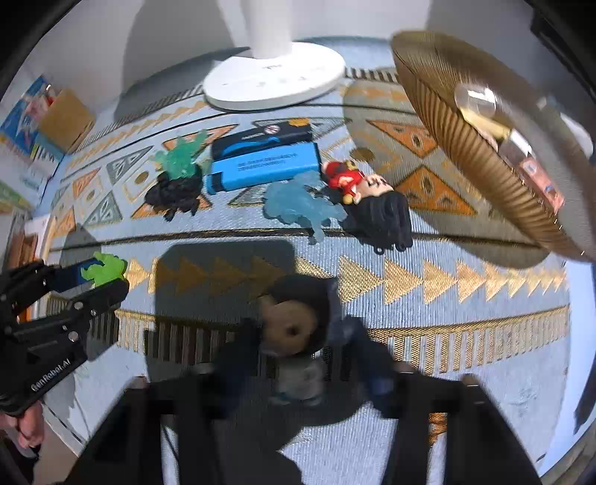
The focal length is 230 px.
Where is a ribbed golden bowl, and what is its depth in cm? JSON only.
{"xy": [429, 86], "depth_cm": 7.9}
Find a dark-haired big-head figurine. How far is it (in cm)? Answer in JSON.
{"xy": [301, 307], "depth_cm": 9.9}
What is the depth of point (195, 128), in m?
0.18
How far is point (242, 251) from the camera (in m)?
0.14
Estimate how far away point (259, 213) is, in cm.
14.8
